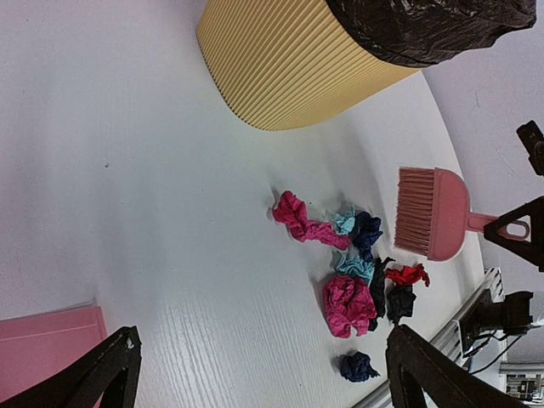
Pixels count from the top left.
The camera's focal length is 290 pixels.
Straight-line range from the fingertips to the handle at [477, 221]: 12.2 in.
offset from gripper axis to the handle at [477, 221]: 9.8 in to the right / 2.1 in down.
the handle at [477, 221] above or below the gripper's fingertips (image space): Above.
